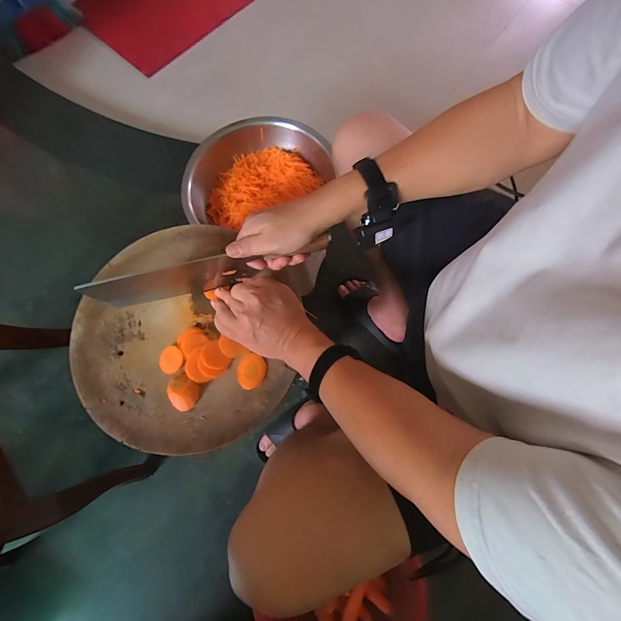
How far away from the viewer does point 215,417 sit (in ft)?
1.42

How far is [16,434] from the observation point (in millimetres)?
822

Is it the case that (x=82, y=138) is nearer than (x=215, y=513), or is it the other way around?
(x=215, y=513)

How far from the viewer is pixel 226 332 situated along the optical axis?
0.43m

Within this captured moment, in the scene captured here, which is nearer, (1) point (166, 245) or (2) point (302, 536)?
(2) point (302, 536)

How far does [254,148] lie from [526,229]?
0.69m

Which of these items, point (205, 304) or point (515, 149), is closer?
point (515, 149)

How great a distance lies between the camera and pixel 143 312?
0.47 metres

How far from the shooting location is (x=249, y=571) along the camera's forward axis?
0.32 m

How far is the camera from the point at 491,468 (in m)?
0.20

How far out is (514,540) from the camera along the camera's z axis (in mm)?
175

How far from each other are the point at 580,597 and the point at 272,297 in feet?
1.15

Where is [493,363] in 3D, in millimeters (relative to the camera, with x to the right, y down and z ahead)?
(149, 43, 250)

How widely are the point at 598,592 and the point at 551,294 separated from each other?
0.17m

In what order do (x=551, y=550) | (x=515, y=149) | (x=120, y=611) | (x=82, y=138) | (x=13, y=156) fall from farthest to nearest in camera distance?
1. (x=13, y=156)
2. (x=82, y=138)
3. (x=120, y=611)
4. (x=515, y=149)
5. (x=551, y=550)

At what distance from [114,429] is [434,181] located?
524 mm

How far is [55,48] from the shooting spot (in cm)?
127.2

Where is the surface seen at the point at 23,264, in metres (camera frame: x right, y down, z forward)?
(-0.944, -0.151, 1.012)

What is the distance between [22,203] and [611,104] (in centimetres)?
151.1

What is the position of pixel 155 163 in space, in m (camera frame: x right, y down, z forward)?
(-0.523, -0.496, 1.039)

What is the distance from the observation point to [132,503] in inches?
30.02

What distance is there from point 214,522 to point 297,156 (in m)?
0.93

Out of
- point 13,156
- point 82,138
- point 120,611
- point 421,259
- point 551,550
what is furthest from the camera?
point 13,156
